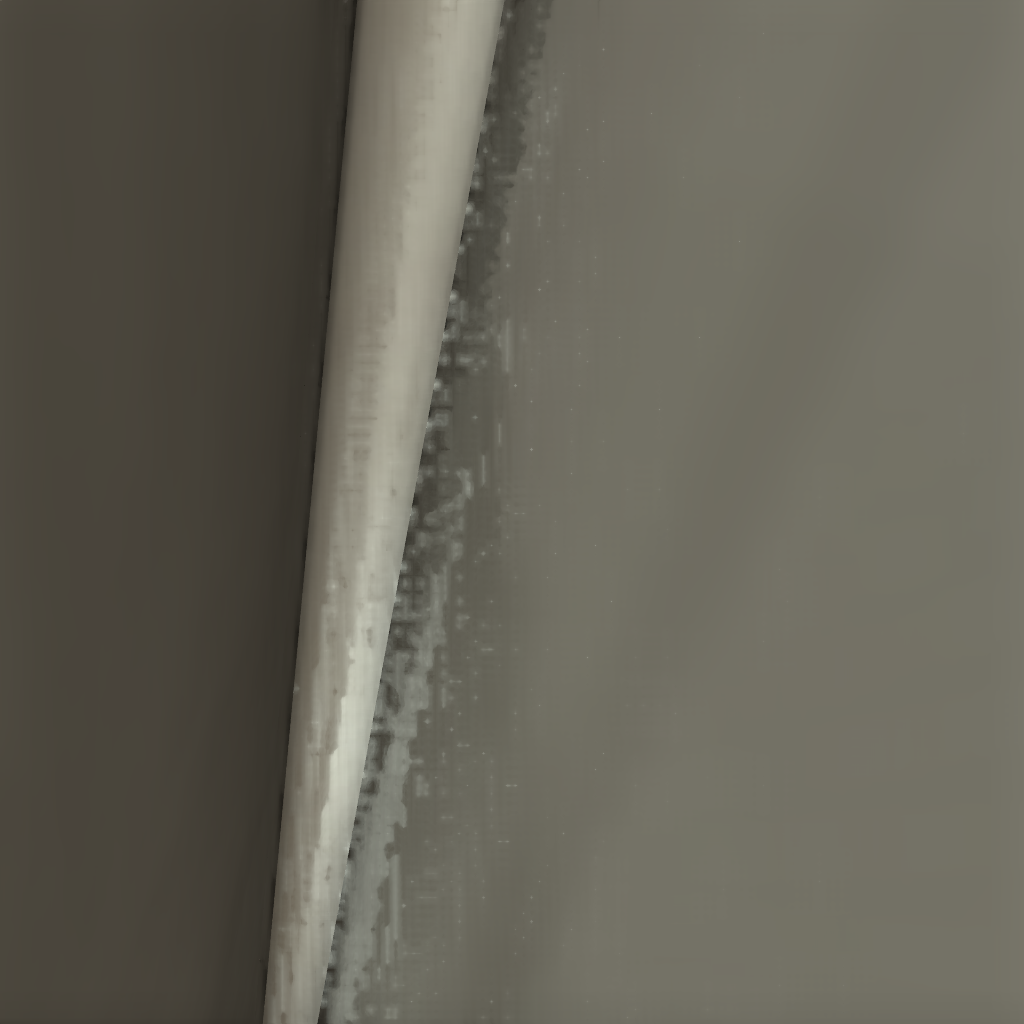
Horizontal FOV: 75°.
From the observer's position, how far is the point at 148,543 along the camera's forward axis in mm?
217

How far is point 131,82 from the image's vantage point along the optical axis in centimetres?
15.6

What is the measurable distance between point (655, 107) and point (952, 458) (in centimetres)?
7.5

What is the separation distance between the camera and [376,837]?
1.354 ft

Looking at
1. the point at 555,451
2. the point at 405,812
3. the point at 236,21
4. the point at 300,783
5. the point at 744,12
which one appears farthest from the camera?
the point at 300,783

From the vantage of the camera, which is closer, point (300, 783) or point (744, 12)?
point (744, 12)

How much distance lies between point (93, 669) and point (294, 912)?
3.538ft

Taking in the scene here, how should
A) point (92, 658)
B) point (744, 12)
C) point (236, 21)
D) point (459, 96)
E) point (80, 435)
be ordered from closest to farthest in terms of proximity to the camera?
1. point (744, 12)
2. point (80, 435)
3. point (92, 658)
4. point (236, 21)
5. point (459, 96)

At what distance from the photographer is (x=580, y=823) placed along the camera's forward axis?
0.074m

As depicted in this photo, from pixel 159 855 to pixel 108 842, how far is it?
8.3 centimetres

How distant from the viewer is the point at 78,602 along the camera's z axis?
17.2 cm

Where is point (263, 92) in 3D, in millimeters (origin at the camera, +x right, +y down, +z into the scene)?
(-100, -169, 267)

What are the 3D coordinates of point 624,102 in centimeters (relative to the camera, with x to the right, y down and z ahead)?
(1.8, -6.4, 10.4)

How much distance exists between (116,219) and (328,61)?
1.004 ft

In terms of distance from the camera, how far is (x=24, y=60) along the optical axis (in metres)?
0.116

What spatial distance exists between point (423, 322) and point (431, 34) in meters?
0.207

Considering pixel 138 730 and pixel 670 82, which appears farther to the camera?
pixel 138 730

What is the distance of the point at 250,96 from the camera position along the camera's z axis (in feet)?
0.823

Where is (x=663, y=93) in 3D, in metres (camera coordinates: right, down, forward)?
(0.020, -0.054, 0.085)

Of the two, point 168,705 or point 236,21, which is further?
point 168,705

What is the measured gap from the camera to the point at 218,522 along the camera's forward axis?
0.305 m

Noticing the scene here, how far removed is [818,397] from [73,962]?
27.5 centimetres

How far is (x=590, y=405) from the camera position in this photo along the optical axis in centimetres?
9.6
